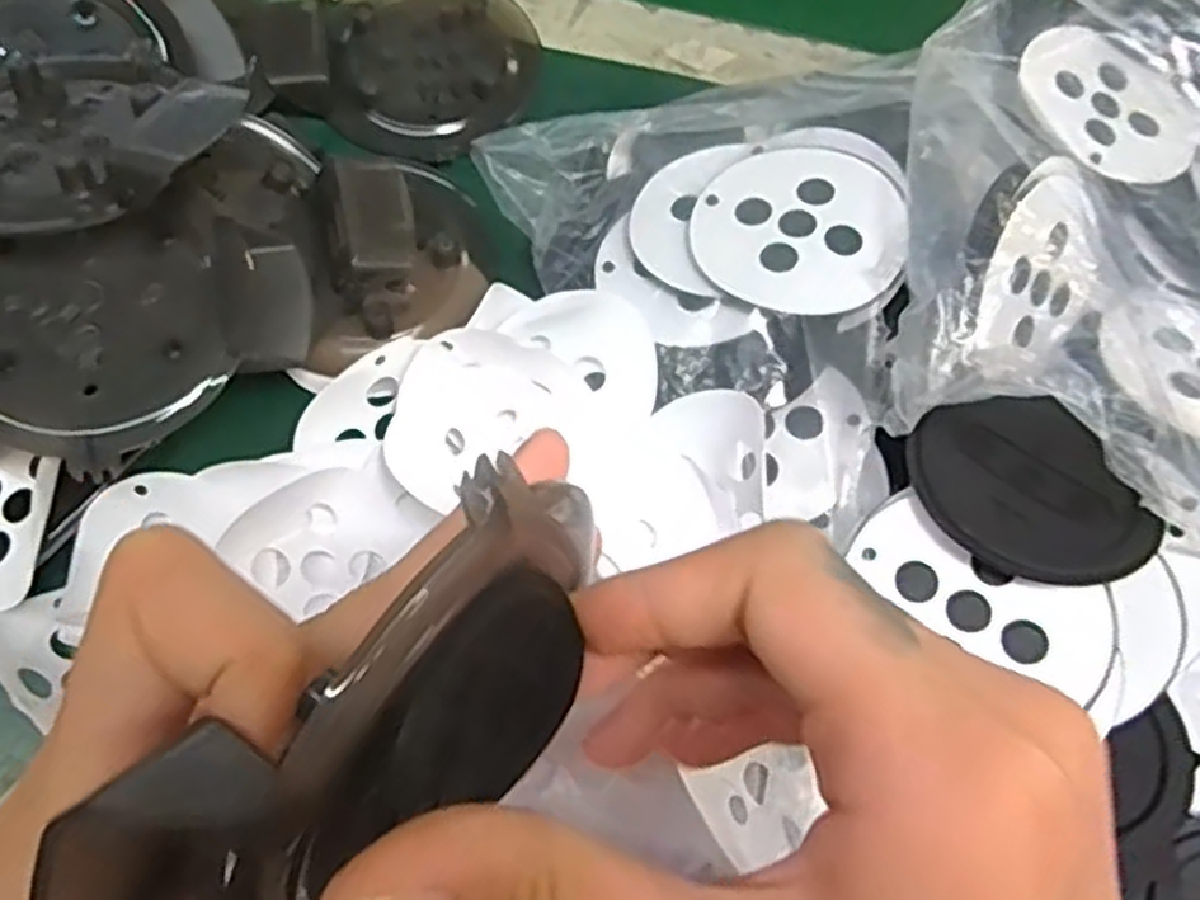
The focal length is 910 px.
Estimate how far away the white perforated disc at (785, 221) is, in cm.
27.1
